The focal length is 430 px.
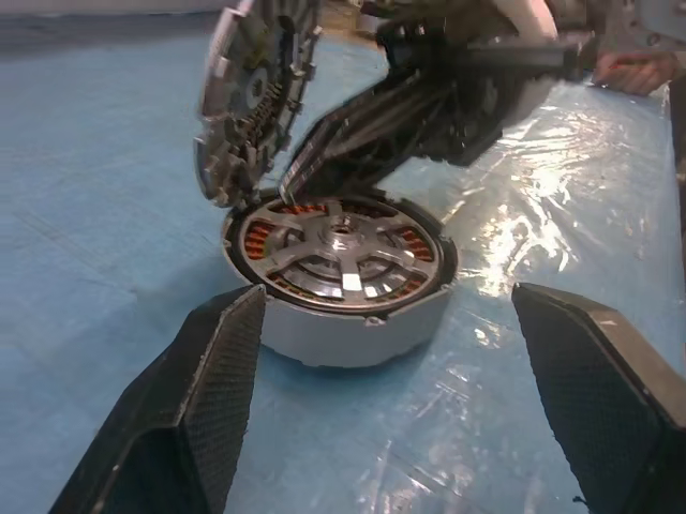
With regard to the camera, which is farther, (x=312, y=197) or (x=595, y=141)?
(x=595, y=141)

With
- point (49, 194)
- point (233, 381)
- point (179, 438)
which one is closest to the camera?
point (179, 438)

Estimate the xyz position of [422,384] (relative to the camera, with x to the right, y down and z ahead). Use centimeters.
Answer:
(3.0, 4.7, 15.8)

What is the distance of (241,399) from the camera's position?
8.5cm

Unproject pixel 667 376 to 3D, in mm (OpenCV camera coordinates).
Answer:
(49, 18, 63)

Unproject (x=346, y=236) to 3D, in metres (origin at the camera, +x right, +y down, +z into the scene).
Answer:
(0.001, -0.010, 0.166)

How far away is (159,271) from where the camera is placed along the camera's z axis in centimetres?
18.6

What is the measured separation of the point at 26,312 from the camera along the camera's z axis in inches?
6.28

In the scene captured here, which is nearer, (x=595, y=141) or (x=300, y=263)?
(x=300, y=263)

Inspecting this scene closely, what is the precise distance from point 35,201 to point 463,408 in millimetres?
230

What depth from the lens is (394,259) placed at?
161 mm

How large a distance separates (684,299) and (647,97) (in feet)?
1.744

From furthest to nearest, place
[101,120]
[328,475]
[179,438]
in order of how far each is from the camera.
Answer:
[101,120], [328,475], [179,438]

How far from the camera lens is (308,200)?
14.3 cm

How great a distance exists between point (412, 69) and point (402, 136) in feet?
0.092

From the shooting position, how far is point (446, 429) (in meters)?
0.145

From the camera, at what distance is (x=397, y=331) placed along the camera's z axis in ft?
0.472

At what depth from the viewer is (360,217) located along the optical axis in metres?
0.180

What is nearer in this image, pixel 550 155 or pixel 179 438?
pixel 179 438

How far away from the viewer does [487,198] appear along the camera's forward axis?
0.940 feet

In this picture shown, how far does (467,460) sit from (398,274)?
6.7 cm

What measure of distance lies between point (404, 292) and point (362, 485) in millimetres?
63

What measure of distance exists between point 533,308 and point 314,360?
0.254 ft
